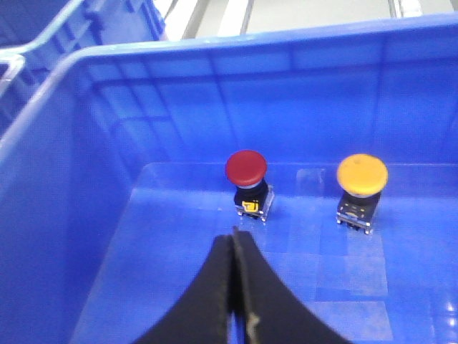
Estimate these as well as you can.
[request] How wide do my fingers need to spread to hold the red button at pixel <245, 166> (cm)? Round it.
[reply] around 4cm
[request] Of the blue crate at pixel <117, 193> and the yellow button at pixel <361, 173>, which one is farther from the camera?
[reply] the blue crate
